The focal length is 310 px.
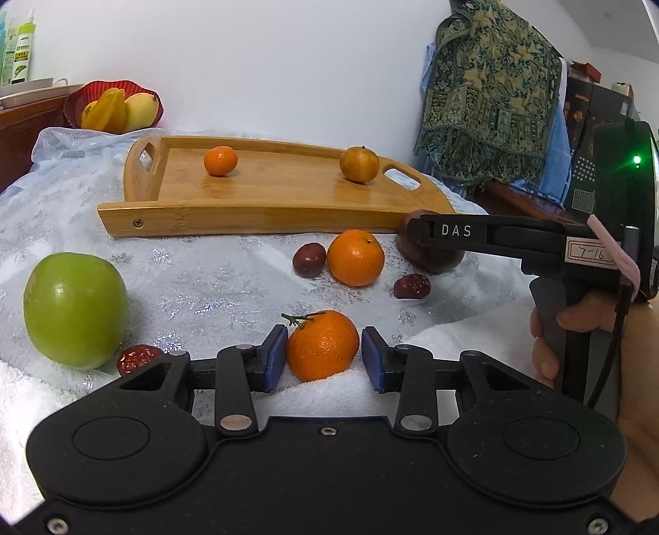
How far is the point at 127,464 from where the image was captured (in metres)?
0.039

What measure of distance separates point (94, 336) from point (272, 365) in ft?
0.264

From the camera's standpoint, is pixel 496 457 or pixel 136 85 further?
pixel 136 85

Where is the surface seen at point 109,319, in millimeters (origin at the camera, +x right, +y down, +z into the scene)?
(-96, 26, 109)

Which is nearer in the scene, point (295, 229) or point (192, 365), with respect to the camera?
point (192, 365)

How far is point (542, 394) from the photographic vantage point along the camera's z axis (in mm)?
60

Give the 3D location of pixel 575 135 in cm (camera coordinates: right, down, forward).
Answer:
(254.5, -127.9, 219.9)

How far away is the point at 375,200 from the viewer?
357mm

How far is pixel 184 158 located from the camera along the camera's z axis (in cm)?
34.8

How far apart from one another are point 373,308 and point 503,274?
0.623 feet

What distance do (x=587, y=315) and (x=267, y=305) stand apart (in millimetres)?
185

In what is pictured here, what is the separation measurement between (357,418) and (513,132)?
1.038 metres

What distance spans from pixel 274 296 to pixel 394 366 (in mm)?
111

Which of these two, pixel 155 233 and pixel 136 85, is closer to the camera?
pixel 155 233

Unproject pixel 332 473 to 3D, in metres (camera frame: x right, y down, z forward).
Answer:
(0.001, 0.039, 0.046)

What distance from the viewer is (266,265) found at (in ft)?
0.715

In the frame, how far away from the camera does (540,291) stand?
152 millimetres

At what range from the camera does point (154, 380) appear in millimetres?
80

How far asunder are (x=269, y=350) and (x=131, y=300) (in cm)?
10.5

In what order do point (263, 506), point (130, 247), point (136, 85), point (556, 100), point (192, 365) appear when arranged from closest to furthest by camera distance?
1. point (263, 506)
2. point (192, 365)
3. point (130, 247)
4. point (136, 85)
5. point (556, 100)

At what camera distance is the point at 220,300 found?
0.179 meters

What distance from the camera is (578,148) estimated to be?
221.1 centimetres

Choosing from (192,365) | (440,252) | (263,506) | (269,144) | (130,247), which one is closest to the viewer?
(263,506)
